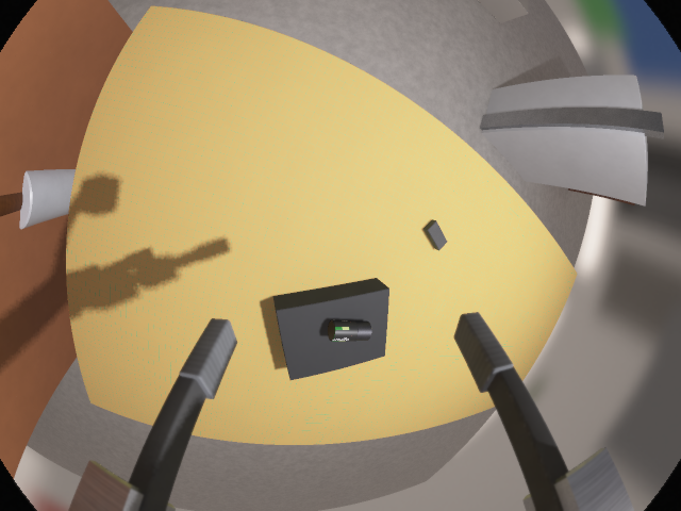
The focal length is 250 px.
### Which object, the box seen at column 315, row 317 or the block seen at column 435, row 234, has more distance to the camera?
A: the box
B: the block
B

### Depth of the battery seen at column 349, row 330 from the viewer?
A: 28.6 centimeters
B: 54.4 centimeters
A

### What depth would a depth sensor at the camera report for the surface at column 266, row 63?
A: 10.6 centimeters
B: 21.9 centimeters
C: 45.1 centimeters
B

### Which has the larger distance to the camera, the surface at column 145, row 170 or the surface at column 370, row 52?
A: the surface at column 145, row 170
B: the surface at column 370, row 52
B

### Relative to the camera, is the surface at column 408, row 290 farther off than the surface at column 123, row 287?
A: No
B: Yes
B

### How far away does the surface at column 213, row 268 sit from the point where this was shot?
A: 101.2 centimeters
B: 52.5 centimeters
C: 27.3 centimeters
C

### In three-dimensional space, how far apart are the surface at column 372, row 262 and the battery seen at column 349, row 330?
A: 5.7 centimeters
B: 3.1 centimeters
C: 19.2 centimeters
D: 10.4 centimeters
D

### At what distance from the camera does the surface at column 372, row 262 appear?
A: 15.0 centimeters
B: 22.7 centimeters
C: 9.9 centimeters
D: 34.3 centimeters
D

